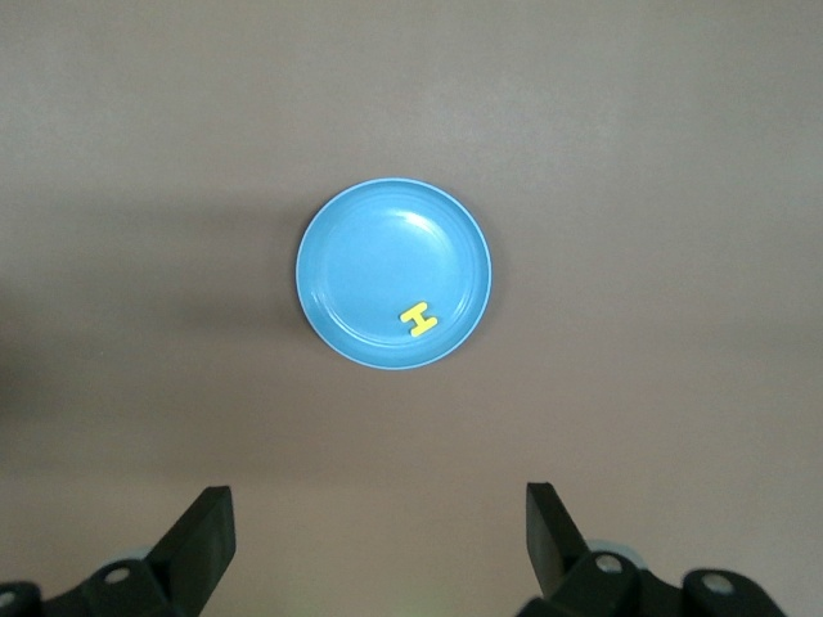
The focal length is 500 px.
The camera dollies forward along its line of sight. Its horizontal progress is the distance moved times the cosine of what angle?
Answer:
75°
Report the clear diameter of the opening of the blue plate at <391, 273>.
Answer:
7.3 inches
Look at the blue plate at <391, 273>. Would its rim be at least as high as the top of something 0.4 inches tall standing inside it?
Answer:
Yes
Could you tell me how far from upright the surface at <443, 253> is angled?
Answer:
87°
